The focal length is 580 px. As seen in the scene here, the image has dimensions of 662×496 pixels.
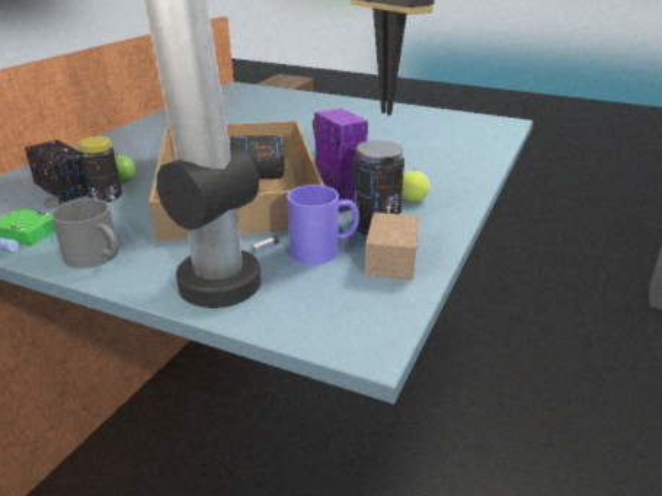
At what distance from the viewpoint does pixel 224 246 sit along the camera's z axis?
0.827 metres

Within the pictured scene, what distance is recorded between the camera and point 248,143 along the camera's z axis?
1102 mm

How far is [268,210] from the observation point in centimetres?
102.8

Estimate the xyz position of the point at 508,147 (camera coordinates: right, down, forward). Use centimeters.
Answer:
(44.0, -25.0, 142.8)

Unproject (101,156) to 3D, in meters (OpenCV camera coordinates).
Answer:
(-0.432, -0.173, 1.104)

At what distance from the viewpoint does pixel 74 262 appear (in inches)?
36.90

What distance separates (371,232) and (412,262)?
0.083 m

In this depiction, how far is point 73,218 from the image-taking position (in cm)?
97.8

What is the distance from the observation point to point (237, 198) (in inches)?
31.60

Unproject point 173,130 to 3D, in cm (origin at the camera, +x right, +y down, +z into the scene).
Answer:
(-20.2, -15.2, 75.2)

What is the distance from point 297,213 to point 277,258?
0.323 ft

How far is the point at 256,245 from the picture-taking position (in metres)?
0.980

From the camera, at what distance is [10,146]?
1.284 metres

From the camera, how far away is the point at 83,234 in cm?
91.4

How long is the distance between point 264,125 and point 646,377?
4.927 feet
